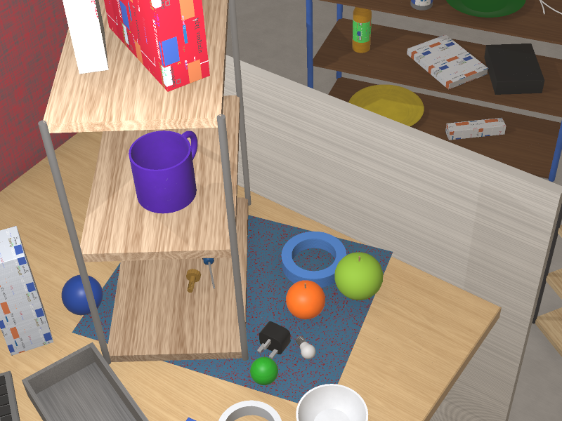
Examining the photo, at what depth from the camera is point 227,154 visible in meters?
1.155

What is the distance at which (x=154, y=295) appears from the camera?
1534mm

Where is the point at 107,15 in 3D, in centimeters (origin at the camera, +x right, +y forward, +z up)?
(-23.6, 125.3, 26.4)

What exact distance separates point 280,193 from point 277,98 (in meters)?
0.252

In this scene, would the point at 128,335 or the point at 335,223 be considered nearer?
the point at 128,335

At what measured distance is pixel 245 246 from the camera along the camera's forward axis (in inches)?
63.29

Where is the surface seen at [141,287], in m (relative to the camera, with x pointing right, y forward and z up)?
(-0.234, 1.548, -0.129)

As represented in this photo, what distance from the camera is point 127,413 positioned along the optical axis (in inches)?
54.59

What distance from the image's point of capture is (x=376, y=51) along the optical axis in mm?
3068

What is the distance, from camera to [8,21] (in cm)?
160.6

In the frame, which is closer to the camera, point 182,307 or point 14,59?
point 182,307

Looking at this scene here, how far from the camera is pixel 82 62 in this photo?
118.0 cm

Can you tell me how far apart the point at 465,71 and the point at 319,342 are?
168.4 centimetres

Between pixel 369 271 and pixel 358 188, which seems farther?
pixel 358 188

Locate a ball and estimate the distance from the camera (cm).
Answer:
(78, 297), 148.5 cm

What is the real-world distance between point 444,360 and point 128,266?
55.2 centimetres

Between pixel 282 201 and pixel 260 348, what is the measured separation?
0.566 meters

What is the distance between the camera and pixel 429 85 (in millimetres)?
2923
